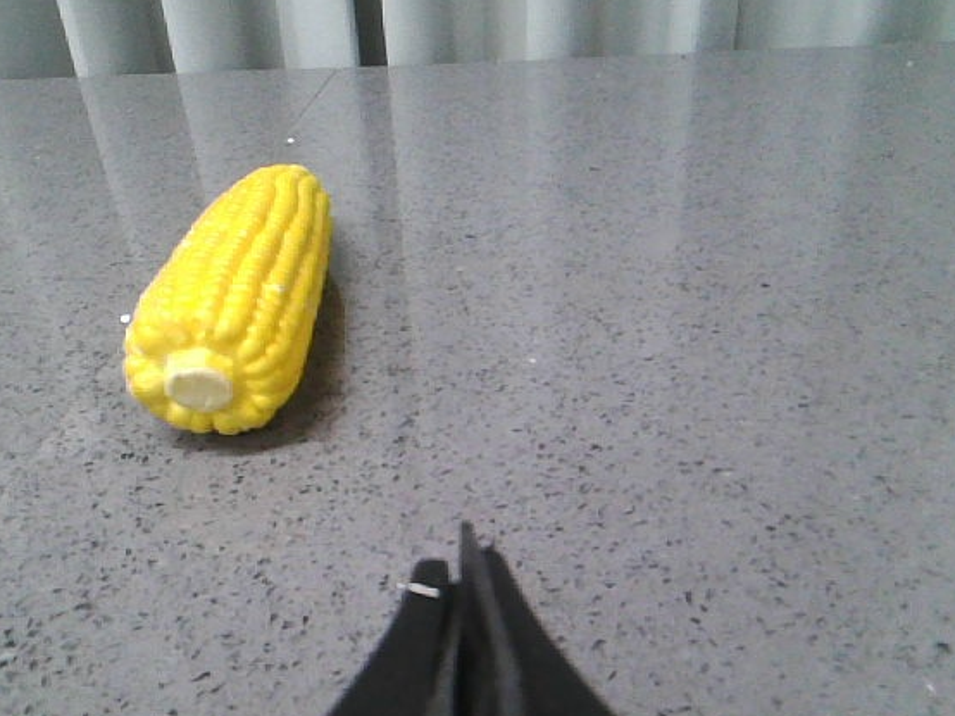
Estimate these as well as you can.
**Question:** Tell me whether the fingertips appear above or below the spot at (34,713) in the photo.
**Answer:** Above.

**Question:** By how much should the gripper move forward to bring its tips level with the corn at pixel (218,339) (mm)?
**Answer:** 121

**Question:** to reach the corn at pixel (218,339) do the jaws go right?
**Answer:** No.

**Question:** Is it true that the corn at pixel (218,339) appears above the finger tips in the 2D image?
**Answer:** Yes.

